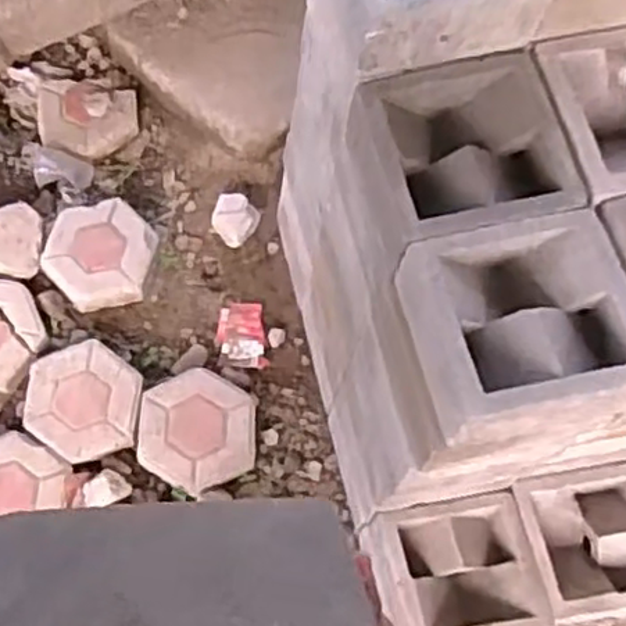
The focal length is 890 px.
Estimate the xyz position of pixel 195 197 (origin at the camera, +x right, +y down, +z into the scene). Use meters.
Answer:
(-0.230, -0.222, 1.690)

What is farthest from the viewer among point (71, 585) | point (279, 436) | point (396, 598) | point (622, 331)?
point (279, 436)

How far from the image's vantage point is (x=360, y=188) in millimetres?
1074

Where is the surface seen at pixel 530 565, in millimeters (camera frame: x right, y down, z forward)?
(301, 358, 1315)

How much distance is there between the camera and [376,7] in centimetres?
92.8

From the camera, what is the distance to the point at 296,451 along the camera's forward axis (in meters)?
1.54

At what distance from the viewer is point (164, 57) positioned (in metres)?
1.68

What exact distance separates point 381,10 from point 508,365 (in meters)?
0.38

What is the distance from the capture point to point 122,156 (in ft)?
5.65

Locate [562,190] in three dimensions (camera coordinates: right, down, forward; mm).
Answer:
(259, -129, 992)

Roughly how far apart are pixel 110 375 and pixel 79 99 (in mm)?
574

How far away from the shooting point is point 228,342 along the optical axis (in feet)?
5.24

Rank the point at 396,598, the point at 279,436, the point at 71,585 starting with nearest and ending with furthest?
the point at 71,585 → the point at 396,598 → the point at 279,436

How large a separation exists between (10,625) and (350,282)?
0.88 m

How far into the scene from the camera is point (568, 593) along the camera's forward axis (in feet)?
4.28

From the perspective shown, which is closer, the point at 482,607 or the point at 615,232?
the point at 615,232

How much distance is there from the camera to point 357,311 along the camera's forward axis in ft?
3.96

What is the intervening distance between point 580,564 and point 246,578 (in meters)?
1.07

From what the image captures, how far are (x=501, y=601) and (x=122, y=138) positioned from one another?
3.501 ft

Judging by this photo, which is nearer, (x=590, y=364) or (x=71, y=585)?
(x=71, y=585)

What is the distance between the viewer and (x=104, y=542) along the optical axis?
0.44 m

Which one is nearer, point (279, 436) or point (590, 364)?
point (590, 364)

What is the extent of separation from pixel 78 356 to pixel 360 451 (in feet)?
1.70
